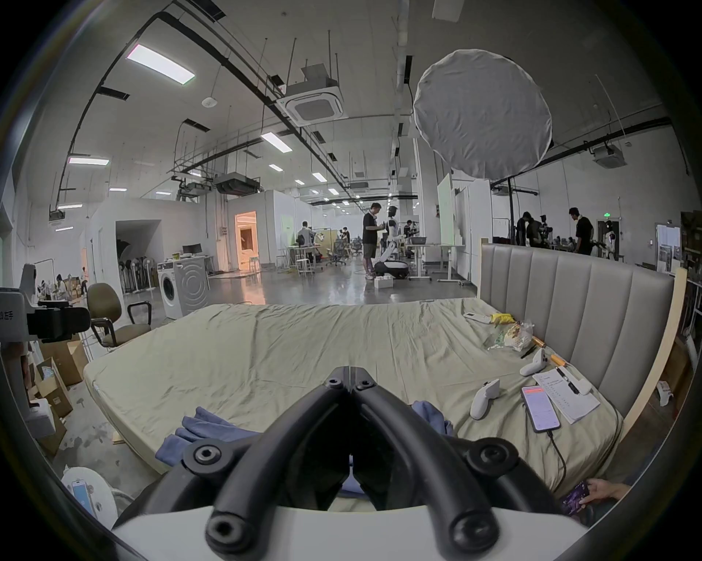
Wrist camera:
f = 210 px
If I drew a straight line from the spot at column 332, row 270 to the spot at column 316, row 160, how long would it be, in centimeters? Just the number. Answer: 438.6
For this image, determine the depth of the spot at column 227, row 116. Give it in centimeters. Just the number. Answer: 423.3
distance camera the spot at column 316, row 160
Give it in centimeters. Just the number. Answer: 695.0
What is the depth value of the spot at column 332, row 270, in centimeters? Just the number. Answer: 621.9
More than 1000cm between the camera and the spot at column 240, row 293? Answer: No.
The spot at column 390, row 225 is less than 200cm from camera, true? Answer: No.
